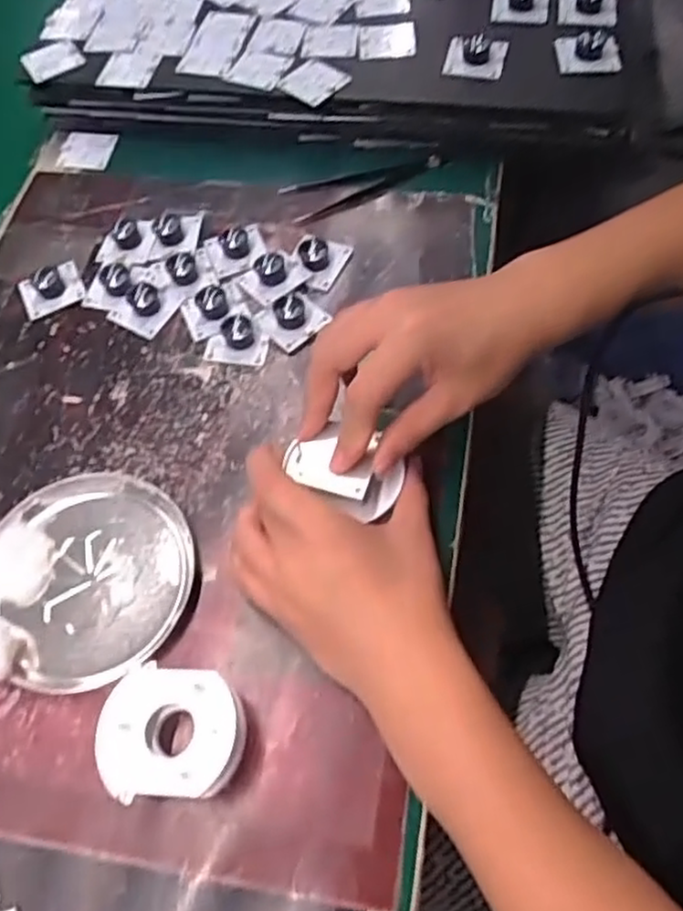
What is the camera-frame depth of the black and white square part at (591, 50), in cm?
55.1
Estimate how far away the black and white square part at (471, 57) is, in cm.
55.9
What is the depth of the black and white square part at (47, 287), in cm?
53.2
